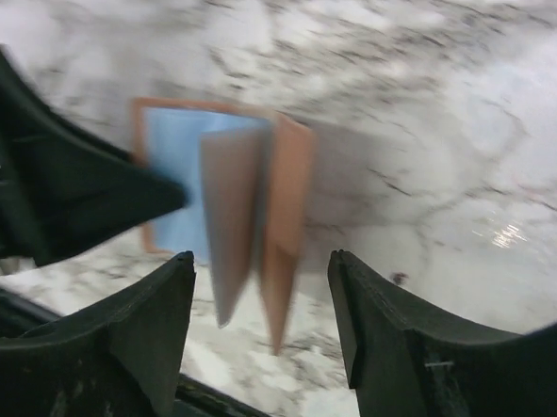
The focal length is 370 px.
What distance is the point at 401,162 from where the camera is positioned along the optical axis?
188 mm

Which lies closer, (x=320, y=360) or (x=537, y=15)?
(x=537, y=15)

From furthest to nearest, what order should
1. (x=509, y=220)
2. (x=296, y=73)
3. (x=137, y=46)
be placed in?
(x=137, y=46) → (x=296, y=73) → (x=509, y=220)

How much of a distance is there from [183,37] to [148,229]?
0.405 feet

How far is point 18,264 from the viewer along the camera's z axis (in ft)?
0.570

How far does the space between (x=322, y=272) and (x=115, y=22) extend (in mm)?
206

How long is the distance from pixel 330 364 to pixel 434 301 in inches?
3.25

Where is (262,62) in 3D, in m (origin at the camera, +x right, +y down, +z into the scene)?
(-0.009, -0.080, 0.204)

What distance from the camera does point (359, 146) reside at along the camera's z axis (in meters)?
0.194

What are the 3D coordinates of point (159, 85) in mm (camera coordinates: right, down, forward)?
(-75, -78, 234)

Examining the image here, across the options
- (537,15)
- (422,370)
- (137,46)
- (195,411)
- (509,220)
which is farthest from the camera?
(195,411)

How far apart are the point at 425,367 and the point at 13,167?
18.0 cm

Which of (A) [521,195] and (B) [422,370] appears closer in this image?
(B) [422,370]

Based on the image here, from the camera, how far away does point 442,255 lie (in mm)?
192

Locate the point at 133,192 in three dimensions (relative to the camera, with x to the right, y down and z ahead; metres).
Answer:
(-0.080, -0.009, 0.202)

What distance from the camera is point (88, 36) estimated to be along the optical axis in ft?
0.811

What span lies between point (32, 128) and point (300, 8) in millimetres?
140

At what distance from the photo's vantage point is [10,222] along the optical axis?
0.170 metres

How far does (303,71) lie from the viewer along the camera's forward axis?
196 millimetres

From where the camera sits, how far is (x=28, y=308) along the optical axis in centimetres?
37.1

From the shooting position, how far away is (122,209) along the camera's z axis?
0.203m

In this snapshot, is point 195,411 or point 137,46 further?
point 195,411

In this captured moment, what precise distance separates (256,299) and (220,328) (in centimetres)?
4.4
